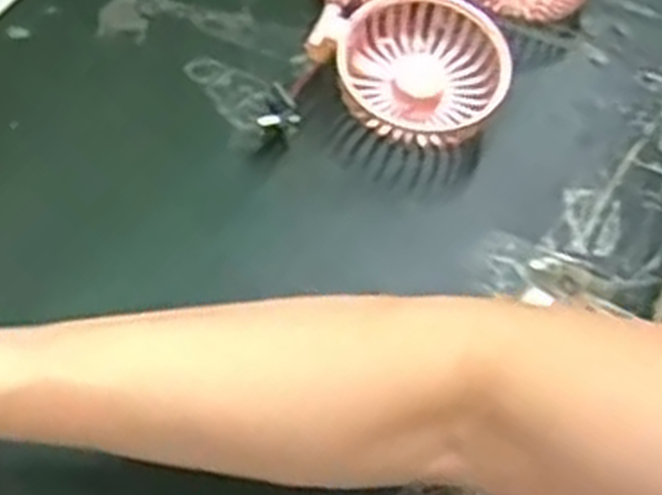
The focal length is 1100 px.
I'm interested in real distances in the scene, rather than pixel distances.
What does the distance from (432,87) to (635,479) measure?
308mm

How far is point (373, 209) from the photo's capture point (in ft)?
1.852

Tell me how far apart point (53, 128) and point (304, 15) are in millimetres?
165

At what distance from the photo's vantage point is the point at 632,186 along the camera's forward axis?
583mm

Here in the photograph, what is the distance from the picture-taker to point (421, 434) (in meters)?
0.386

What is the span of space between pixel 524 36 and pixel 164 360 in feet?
1.183

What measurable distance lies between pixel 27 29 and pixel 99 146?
0.331ft

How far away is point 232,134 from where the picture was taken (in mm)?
580

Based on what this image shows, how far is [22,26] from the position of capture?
0.621m

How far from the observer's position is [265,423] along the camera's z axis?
387 mm

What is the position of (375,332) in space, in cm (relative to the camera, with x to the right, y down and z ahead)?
(1.5, 2.8, 37.0)

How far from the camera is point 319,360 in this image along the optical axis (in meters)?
0.375

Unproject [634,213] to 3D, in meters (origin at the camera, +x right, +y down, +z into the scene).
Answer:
(0.156, -0.018, 0.571)

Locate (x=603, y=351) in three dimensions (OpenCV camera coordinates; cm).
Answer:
(8.5, 3.2, 35.0)

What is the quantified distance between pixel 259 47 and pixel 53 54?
11.7cm

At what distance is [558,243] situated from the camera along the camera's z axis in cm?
55.2

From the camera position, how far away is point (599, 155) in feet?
1.923
